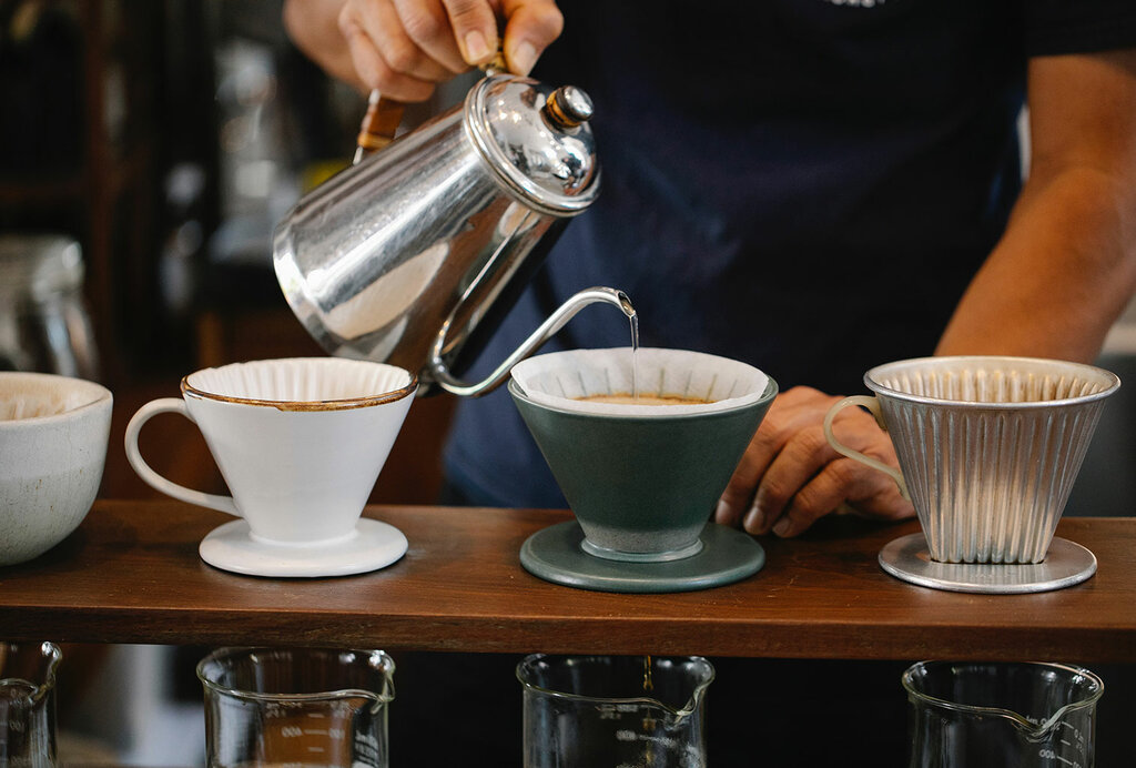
Estimate the physical length of the white paper filter located at column 651, row 381 from the picture.
118 millimetres
What size is the dripper's ridged rim located at column 989, row 361 along its longest edge?
111 millimetres
how wide is the white ceramic coffee dripper located at column 292, row 461, more than 80 millimetres?
yep
Tell me the width of the kettle lid in the real world.
79 millimetres
Does the green ceramic coffee dripper located at column 641, row 466 measure less than 140 millimetres from side to side?
yep
What's the range from the camera to the green ceramic coffee dripper located at column 641, row 466?
795 millimetres
